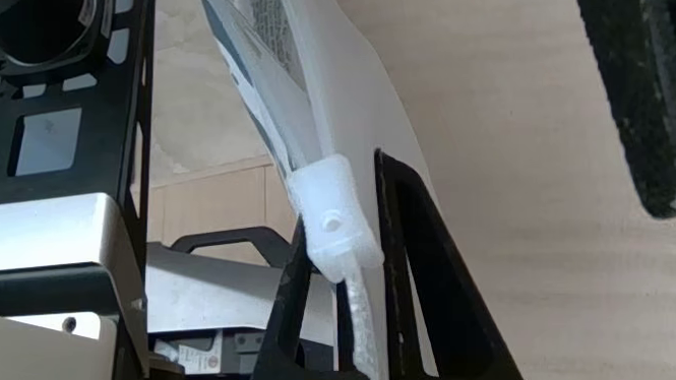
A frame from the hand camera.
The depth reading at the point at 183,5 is 144 cm.
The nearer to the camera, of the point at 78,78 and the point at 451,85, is the point at 451,85.
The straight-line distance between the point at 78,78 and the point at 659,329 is 47 cm.
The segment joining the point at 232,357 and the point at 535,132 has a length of 67 cm.
